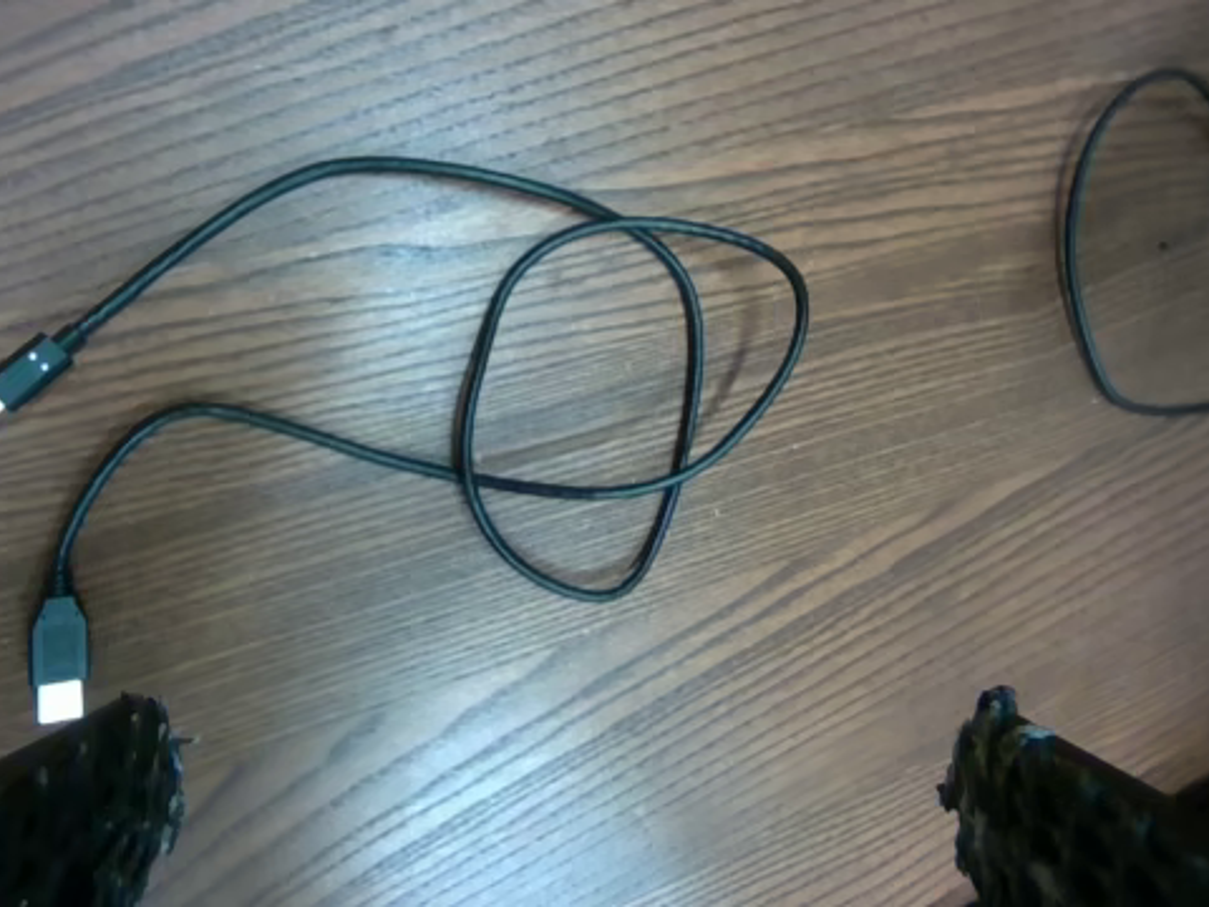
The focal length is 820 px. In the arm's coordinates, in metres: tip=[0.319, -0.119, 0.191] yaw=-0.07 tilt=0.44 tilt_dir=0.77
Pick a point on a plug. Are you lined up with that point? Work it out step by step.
Plug: at (59, 638)
Going straight down, the gripper lands at: (399, 477)
Error right in the picture ≈ -0.105 m
Error up in the picture ≈ -0.044 m
Picture right, in the arm's axes = (cos(yaw), sin(yaw)) = (cos(-0.07), sin(-0.07)) = (0.998, -0.070)
Picture up, in the arm's axes = (-sin(yaw), cos(yaw)) = (0.070, 0.998)
Move = error right × picture right + error up × picture up = -0.105 × (0.998, -0.070) + (-0.044) × (0.070, 0.998) = (-0.108, -0.037) m
Target = tip + move = (0.319, -0.119) + (-0.108, -0.037) = (0.211, -0.156) m
Distance to move = √((-0.108)² + (-0.037)²) = 0.114 m
Lined up (within 0.02 m)? 0.114 ≥ 0.02, so no
